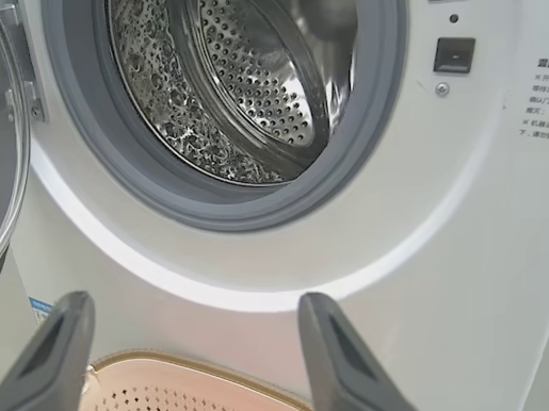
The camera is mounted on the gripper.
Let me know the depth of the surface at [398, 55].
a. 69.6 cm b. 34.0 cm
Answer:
b. 34.0 cm
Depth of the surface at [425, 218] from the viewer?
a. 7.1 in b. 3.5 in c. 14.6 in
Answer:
c. 14.6 in
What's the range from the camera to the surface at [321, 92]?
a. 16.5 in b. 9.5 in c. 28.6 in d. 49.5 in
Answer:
c. 28.6 in
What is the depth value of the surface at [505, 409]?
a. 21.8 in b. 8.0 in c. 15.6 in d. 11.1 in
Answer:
c. 15.6 in
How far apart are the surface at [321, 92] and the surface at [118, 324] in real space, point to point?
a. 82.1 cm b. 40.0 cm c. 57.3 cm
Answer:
b. 40.0 cm
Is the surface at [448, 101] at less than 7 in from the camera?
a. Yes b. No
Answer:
b. No
